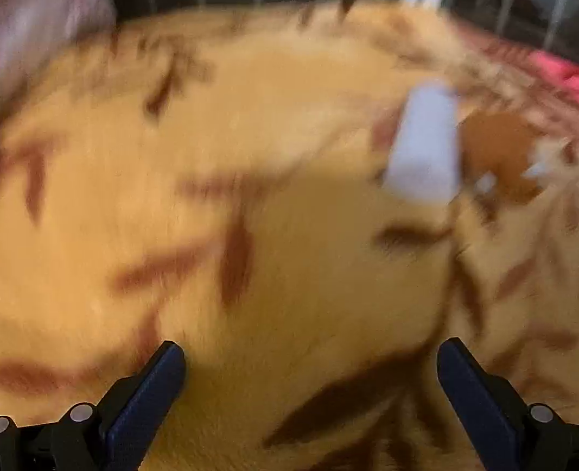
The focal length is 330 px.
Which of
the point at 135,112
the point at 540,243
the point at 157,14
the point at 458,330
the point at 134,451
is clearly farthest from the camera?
the point at 157,14

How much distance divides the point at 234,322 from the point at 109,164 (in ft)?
0.38

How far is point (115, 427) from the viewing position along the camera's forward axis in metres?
0.06

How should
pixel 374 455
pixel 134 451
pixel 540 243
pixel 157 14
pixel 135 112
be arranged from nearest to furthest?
pixel 134 451 < pixel 374 455 < pixel 540 243 < pixel 135 112 < pixel 157 14

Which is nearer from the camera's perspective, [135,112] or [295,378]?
[295,378]

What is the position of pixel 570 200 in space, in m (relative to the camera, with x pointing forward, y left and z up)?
(0.170, -0.192, 0.028)

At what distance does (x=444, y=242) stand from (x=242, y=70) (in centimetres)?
20.5

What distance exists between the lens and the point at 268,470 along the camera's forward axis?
8.6 cm

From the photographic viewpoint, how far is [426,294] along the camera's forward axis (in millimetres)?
125

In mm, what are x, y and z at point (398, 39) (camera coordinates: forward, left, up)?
(311, -116, 219)

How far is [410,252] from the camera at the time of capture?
0.14 meters

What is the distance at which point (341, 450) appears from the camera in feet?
0.30

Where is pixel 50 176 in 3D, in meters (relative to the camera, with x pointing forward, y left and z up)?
(0.160, 0.142, 0.037)

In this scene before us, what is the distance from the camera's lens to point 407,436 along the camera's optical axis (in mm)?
92

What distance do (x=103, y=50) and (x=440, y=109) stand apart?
1.089ft

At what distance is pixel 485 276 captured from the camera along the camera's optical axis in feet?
0.44

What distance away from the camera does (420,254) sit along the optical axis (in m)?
0.14

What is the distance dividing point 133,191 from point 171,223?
0.102 feet

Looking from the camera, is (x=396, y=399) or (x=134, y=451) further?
(x=396, y=399)

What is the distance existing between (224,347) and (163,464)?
4.8 cm

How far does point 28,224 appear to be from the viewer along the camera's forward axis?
0.14 metres

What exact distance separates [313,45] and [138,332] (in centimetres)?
28.7

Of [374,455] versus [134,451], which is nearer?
[134,451]
